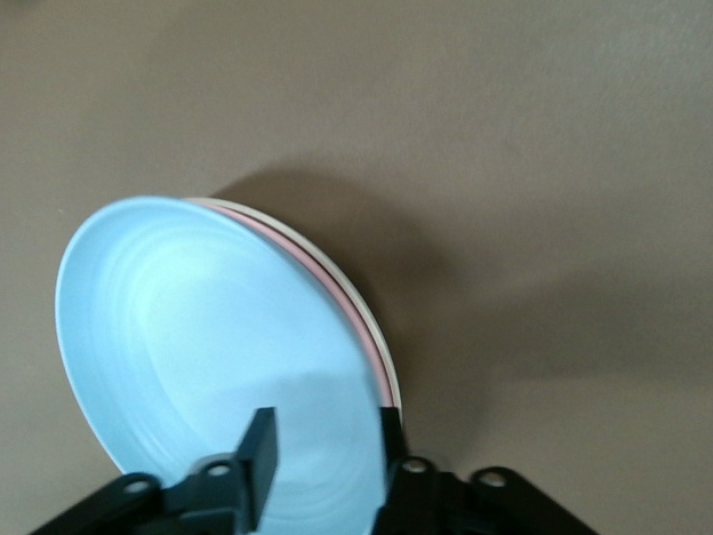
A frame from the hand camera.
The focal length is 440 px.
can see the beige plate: True
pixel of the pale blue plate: [205, 349]
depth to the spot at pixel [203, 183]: 23.3 cm
